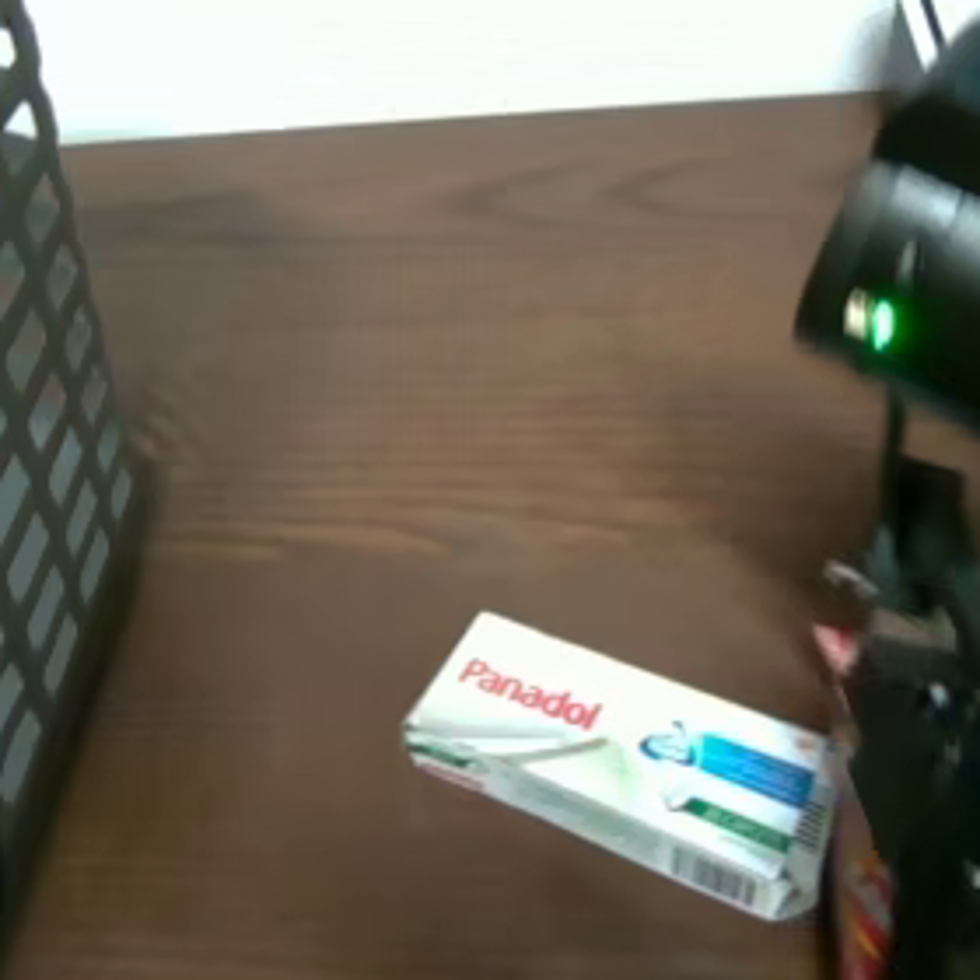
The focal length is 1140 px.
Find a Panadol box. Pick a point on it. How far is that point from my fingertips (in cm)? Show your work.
Where the fingertips would meet: pixel (510, 828), depth ≈ 9.5 cm
Panadol box: pixel (551, 726), depth ≈ 34.9 cm
Forward = object depth - fingertip depth = 34.9 - 9.5 = 25.4 cm
Right of the fingertips ≈ 1.0 cm
Down from the fingertips ≈ 5.9 cm
Total distance = √(forward² + right² + down²) = √(25.4² + 1.0² + 5.9²) = 26.1 cm
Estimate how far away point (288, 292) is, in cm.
56.4
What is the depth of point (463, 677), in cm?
36.7
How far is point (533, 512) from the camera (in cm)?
44.7
